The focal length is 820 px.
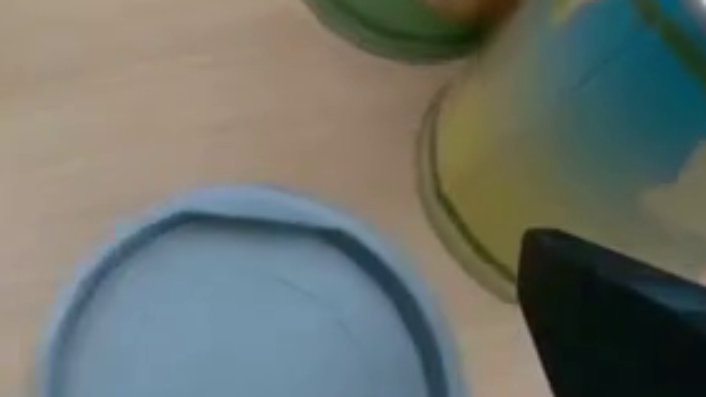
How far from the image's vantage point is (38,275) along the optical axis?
0.170 m

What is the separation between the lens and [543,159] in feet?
0.507

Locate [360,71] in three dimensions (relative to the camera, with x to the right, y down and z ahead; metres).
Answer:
(0.001, -0.032, 0.209)

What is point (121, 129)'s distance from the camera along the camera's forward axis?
18.7 cm

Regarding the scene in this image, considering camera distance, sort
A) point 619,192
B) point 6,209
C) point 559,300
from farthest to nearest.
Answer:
point 6,209
point 619,192
point 559,300

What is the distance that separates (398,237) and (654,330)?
10.9cm

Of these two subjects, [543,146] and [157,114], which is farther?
[157,114]

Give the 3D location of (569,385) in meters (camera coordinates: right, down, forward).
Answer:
(0.024, 0.022, 0.105)

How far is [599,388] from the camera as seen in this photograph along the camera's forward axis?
0.325 ft

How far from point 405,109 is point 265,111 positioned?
0.117 ft

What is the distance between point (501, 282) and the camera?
193 millimetres

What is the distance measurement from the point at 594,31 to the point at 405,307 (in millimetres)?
52

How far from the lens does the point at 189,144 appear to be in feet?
0.624

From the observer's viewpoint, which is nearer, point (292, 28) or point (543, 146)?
point (543, 146)

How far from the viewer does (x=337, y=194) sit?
196 mm

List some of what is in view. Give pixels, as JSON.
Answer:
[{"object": "can", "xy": [247, 378]}]

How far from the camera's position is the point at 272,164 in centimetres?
19.4

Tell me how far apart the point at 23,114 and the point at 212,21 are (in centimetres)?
5.3
